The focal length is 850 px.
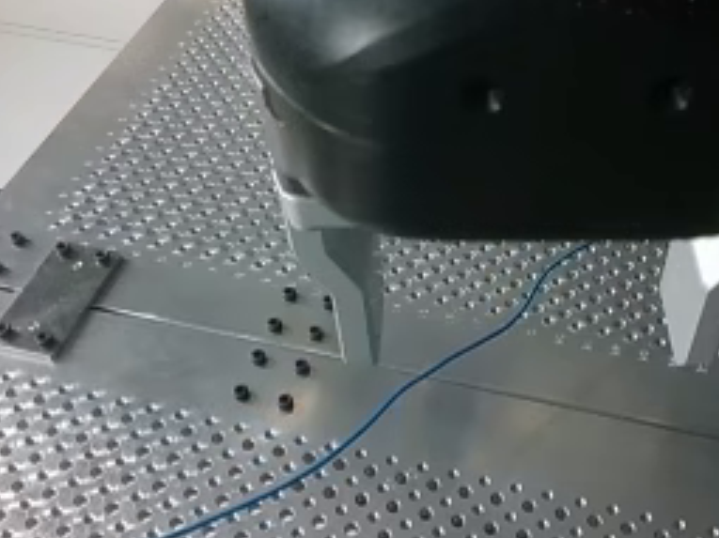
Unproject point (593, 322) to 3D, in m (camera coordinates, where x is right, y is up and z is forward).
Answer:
(0.168, -0.038, 0.601)

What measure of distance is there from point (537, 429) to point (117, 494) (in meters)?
0.260

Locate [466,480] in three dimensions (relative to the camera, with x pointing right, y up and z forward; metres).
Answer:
(0.066, -0.131, 0.519)

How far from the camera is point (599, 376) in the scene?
56.7 centimetres

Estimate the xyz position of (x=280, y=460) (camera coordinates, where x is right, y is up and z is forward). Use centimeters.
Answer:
(-4.9, -11.9, 53.6)

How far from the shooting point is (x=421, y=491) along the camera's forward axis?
51.6 centimetres

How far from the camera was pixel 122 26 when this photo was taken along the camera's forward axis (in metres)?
2.028

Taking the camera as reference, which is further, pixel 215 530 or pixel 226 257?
pixel 226 257

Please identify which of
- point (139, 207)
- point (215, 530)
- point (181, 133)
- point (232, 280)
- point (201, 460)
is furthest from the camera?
point (181, 133)

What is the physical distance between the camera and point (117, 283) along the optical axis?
2.117ft

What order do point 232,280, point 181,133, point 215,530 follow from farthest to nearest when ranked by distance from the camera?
1. point 181,133
2. point 232,280
3. point 215,530

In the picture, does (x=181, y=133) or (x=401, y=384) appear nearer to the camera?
(x=401, y=384)

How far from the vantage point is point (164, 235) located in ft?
2.225

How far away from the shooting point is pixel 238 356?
0.594m

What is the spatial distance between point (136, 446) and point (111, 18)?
1.665 m

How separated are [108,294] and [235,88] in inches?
10.09

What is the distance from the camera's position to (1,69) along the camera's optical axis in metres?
2.086

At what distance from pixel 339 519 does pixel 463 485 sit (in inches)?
3.06

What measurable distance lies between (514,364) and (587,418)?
0.206 ft

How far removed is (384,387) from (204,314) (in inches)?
5.64

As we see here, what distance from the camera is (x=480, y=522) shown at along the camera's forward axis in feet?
1.635

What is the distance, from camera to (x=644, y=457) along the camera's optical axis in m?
0.522
